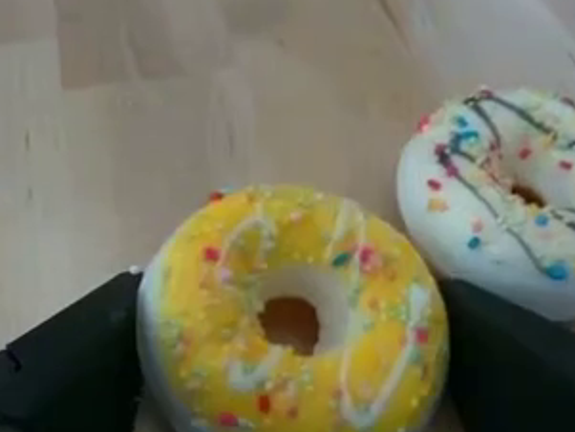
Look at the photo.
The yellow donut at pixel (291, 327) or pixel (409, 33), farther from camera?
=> pixel (409, 33)
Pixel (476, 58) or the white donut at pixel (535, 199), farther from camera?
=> pixel (476, 58)
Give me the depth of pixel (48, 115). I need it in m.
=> about 0.136 metres
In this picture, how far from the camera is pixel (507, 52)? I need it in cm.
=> about 16.3 centimetres
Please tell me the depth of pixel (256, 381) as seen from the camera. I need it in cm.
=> about 8.6 centimetres
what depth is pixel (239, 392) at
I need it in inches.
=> about 3.3 inches
